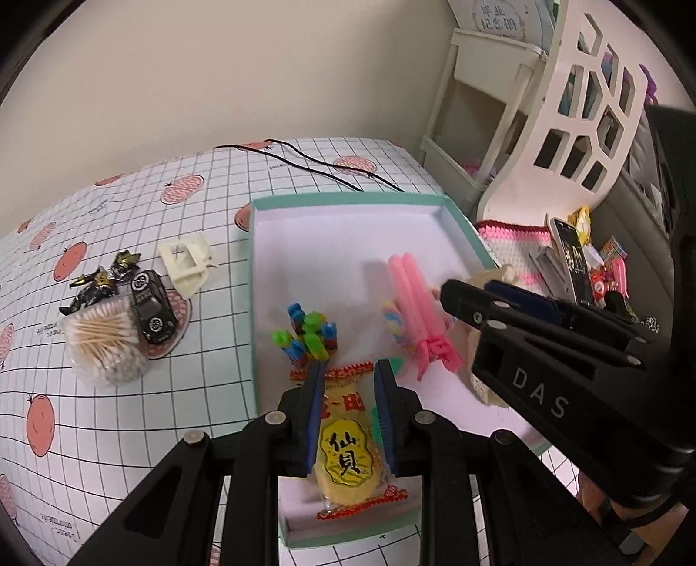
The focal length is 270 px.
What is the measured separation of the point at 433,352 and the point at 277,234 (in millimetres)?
184

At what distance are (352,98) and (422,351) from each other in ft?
1.57

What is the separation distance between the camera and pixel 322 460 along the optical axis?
13.2 cm

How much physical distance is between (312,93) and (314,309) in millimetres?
417

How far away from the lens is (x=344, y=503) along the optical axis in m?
0.12

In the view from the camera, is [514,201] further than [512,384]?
Yes

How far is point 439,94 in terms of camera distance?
1.314 ft

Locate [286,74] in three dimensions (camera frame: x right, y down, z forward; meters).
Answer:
(-0.104, -0.390, 0.333)

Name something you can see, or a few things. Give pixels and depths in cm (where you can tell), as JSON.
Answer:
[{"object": "teal-rimmed white box", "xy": [348, 203], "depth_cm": 27.5}, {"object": "green toy", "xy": [394, 364]}, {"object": "cotton-swab pack", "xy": [105, 344]}, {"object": "pink hair roller", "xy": [416, 296], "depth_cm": 19.5}, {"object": "yellow snack packet", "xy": [346, 444], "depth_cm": 13.6}, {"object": "cream plastic clip", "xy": [185, 264], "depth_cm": 20.0}]

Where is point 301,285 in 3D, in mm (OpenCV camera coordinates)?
(-39, -12, 227)

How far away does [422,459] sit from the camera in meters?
0.06

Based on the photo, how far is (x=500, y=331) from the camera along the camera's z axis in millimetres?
77

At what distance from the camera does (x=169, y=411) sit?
0.15 m

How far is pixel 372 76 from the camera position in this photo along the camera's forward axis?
1.213 feet

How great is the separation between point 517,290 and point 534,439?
5.92 inches

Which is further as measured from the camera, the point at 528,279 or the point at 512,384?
the point at 528,279

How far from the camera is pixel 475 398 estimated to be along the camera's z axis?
0.19 meters
